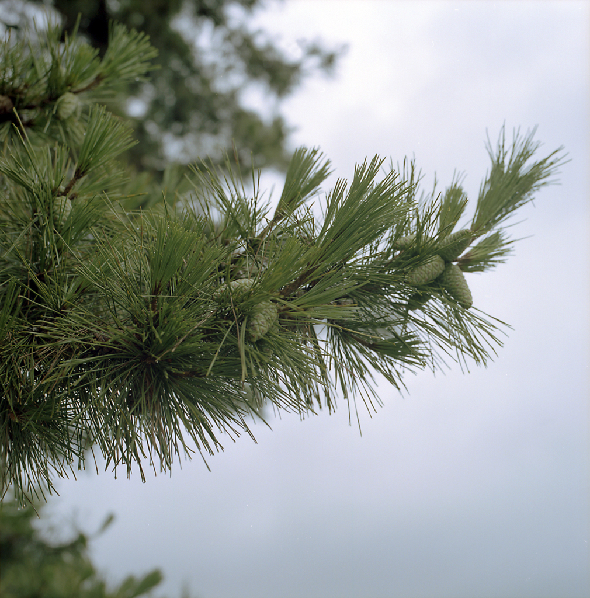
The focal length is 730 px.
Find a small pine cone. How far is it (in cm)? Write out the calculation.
Location: (457, 285)
Edges: (445, 266), (469, 307)
Apparent size = √((469 - 445)² + (307 - 266)²) = 48 px
Physical size ≈ 4.7 cm
Distance from the camera = focal length · physical size / apparent size = 730 · 4.7 / 48 = 71.5 cm
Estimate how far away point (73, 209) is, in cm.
73.6
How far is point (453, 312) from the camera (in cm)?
74.0
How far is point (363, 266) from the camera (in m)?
0.695
